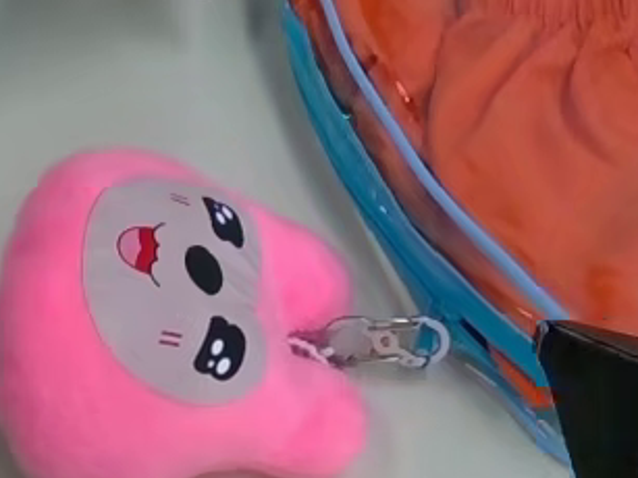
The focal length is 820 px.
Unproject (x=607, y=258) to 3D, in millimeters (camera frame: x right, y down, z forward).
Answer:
(80, 6, 238)

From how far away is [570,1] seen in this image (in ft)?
1.008

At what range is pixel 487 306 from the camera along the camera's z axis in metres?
0.217

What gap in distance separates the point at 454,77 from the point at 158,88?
0.354 ft

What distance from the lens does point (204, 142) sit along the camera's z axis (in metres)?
0.291

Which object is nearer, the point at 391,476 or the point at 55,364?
the point at 55,364

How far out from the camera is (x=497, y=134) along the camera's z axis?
10.54 inches

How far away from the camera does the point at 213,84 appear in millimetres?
312

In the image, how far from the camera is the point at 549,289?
22.4cm

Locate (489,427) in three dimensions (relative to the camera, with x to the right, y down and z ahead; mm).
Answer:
(46, 51, 225)

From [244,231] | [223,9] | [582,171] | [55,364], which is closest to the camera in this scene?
[55,364]

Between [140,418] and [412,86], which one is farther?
[412,86]

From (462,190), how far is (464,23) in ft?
0.263

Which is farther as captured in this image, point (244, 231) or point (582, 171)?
point (582, 171)

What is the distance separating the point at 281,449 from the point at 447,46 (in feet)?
0.531

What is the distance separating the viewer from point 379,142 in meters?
0.261

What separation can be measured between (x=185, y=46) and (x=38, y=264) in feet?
0.569

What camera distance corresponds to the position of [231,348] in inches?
7.22

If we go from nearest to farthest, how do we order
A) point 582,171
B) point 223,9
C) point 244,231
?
point 244,231 < point 582,171 < point 223,9

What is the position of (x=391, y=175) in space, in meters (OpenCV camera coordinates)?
(0.021, -0.019, 0.253)

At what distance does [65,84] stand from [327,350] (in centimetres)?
16.0

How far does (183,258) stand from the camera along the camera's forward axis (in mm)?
187
